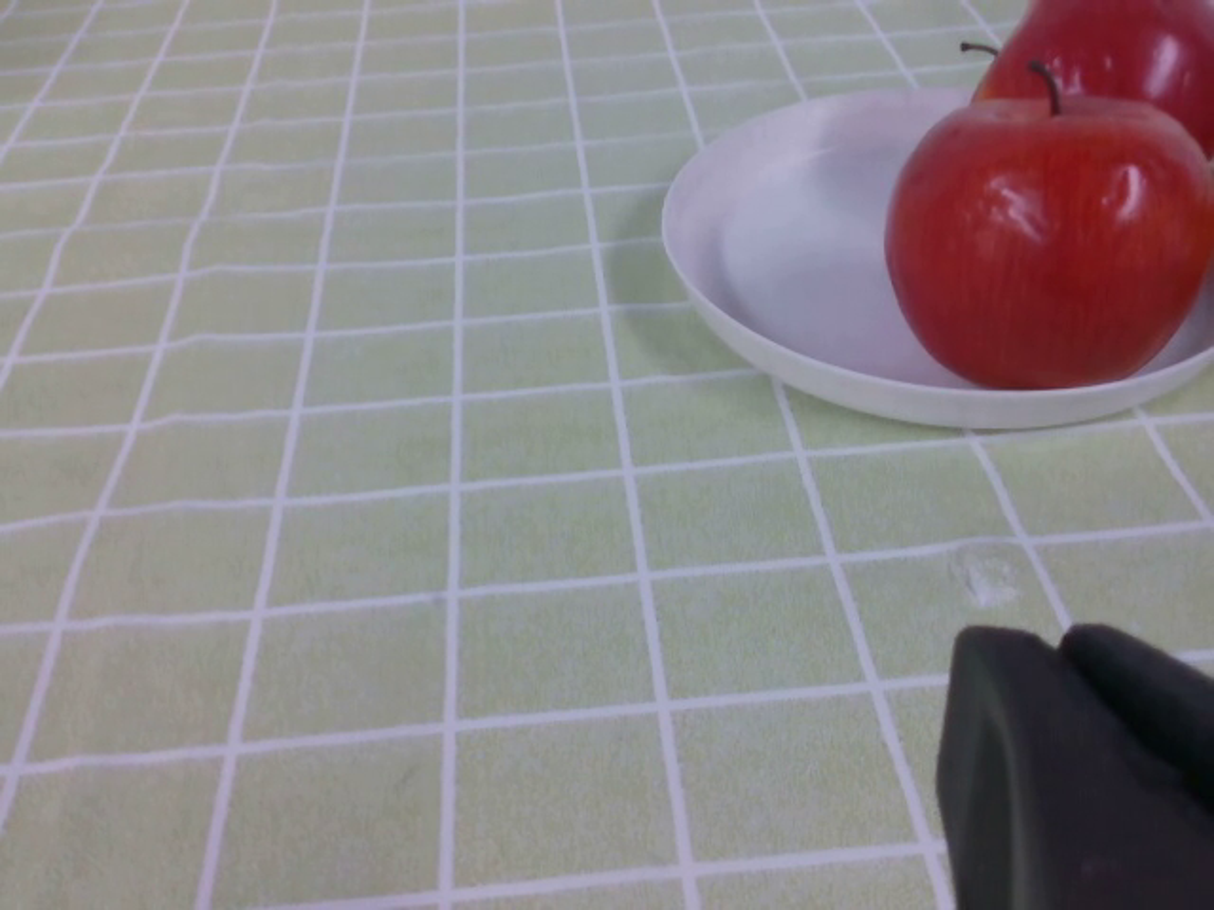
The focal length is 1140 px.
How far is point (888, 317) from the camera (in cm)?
36.0
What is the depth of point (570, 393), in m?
0.345
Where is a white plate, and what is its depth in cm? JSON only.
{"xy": [772, 217], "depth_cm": 40.9}
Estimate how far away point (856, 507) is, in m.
0.302
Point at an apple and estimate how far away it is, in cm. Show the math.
Pixel: (1051, 218)
Edges: (896, 181), (1197, 295)
Span in pixels = √((1197 - 896)² + (295 - 181)²) = 322 px
True span ≈ 8.2 cm
Distance = focal length × true span / span in pixels = 1140 × 8.2 / 322 = 29.0 cm
